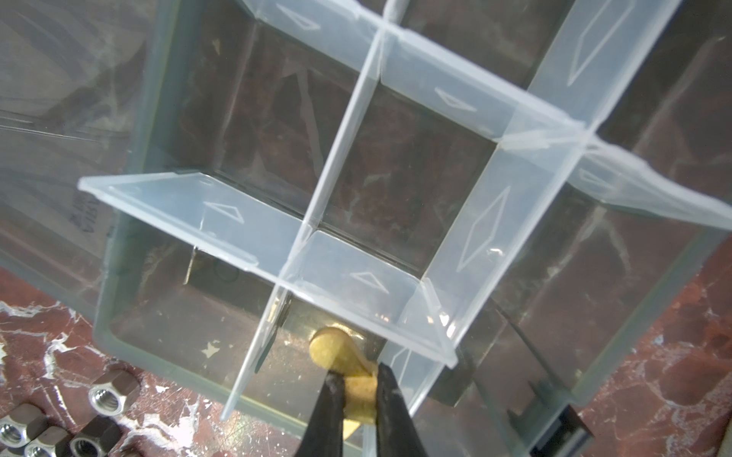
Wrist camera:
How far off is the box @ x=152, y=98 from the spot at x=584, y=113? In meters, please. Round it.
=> 0.14 m.
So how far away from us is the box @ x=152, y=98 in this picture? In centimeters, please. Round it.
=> 9 cm.
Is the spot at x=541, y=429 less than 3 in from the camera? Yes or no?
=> No.
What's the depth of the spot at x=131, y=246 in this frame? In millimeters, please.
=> 106 mm.
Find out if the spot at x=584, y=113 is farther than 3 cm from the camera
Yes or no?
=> Yes.
